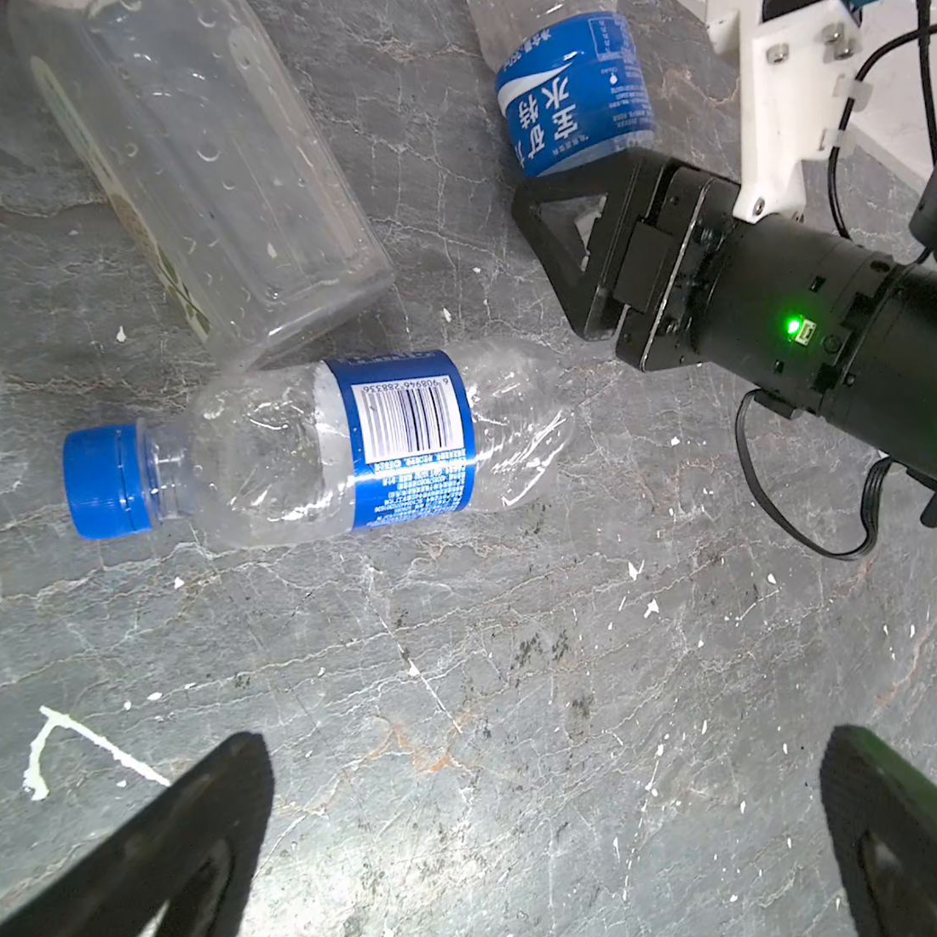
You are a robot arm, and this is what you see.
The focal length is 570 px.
Question: Toward the blue label located at (573,93), does the blue-capped bottle located at (309,446) need to move up or down in the image?
Answer: up

Question: Moving the blue-capped bottle located at (309,446) toward the blue label located at (573,93): is that a move to the left or to the right in this view?
Answer: right

Question: moving the gripper 0.21m forward: do the fingertips end up past the blue-capped bottle located at (309,446)? Write 1 for yes and 0 for no.
Answer: 1

